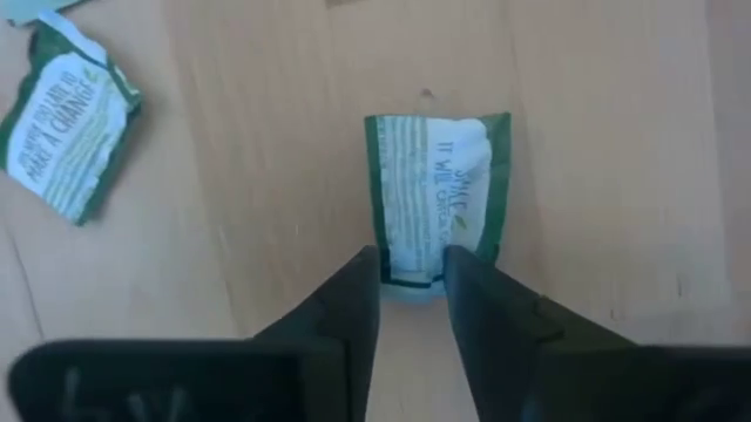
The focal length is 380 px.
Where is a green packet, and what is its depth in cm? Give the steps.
Position in the image: (63, 128)
Endpoints: (37, 194), (96, 43)
Apparent size = √((96 − 37)² + (194 − 43)²) = 162 px
Physical size ≈ 4.9 cm
Depth = focal length × physical size / apparent size = 380 × 4.9 / 162 = 11.5 cm
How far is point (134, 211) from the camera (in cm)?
11.3
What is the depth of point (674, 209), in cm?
9.8
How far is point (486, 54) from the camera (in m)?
0.098
